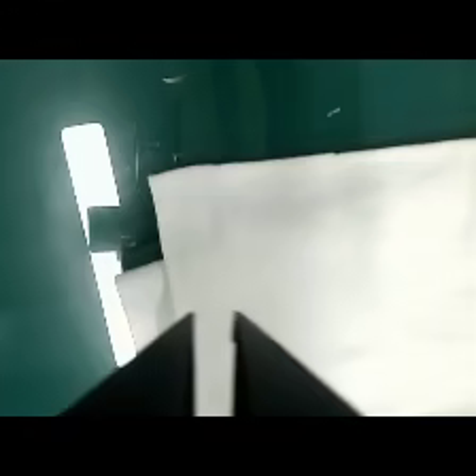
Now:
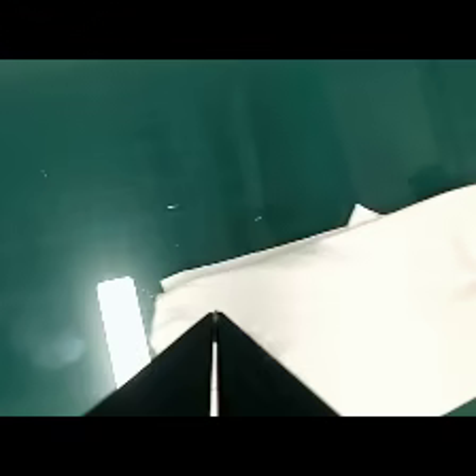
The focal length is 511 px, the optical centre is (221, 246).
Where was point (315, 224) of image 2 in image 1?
[436, 129]
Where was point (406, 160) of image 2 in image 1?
out of view
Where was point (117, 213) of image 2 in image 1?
[70, 87]
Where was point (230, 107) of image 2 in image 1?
out of view
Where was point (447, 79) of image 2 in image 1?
out of view
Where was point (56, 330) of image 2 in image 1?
out of view
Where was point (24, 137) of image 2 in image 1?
out of view
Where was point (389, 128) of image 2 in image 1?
out of view
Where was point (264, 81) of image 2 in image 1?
out of view
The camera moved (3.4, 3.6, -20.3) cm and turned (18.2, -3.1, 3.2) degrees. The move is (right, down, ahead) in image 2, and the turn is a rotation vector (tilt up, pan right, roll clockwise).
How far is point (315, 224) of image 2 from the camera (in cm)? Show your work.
In image 1: (436, 129)
Lens distortion: small
With the camera's turn undone = (436, 129) rotated by (-18.2, 3.1, -3.2) degrees = (461, 280)
Shift in x = 461 − 315 = 146 px
Pixels from centre = 461 − 221 = 240 px
Depth = (focal length × move right − pixels from centre × move ahead) ÷ shift = (511 × 3.4 − 240 × (-20.3)) ÷ 146 = (1737.4 − (-4872)) ÷ 146 = 6609.4 ÷ 146 = 45.3 cm
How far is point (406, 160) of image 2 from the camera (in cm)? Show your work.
In image 1: out of view, so can't triangulate
Depth by eye ≈ 46.4 cm
